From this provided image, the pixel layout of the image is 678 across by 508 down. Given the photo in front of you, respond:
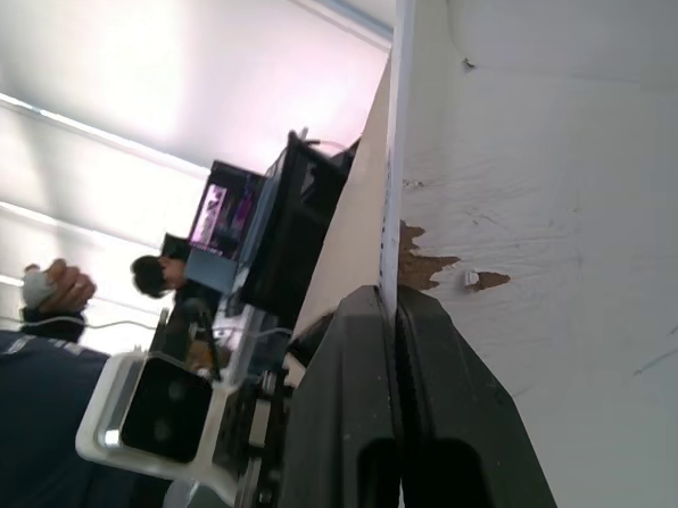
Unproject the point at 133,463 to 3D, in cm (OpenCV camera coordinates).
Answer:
(-8.7, 8.9, 18.8)

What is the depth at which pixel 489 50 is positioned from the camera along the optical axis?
0.455 ft

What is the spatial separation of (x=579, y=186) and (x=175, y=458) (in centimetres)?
19.5

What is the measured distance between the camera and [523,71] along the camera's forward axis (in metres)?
0.136

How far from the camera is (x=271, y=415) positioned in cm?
21.4

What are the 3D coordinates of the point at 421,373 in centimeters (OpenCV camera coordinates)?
(1.2, 1.8, 6.6)

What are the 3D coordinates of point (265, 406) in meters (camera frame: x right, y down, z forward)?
(-0.035, 0.074, 0.215)

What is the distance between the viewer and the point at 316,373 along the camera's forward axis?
6.7 cm

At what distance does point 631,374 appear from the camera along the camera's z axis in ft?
0.397

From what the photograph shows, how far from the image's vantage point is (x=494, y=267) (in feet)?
0.392

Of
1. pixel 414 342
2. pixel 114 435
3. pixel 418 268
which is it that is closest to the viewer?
pixel 414 342

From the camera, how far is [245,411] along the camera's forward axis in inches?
8.45

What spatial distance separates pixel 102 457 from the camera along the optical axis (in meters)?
0.181

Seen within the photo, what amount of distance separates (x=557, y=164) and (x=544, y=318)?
4.5 centimetres

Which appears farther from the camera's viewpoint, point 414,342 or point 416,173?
point 416,173

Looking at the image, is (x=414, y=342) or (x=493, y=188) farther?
(x=493, y=188)

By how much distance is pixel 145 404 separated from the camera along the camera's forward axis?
191 mm

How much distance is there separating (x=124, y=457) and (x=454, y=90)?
7.47 inches

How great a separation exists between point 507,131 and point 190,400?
174 millimetres

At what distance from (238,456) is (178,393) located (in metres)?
0.043

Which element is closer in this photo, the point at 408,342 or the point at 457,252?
the point at 408,342

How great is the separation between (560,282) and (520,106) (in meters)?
0.053

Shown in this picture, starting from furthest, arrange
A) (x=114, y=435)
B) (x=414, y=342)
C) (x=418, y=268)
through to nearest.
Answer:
(x=114, y=435) > (x=418, y=268) > (x=414, y=342)
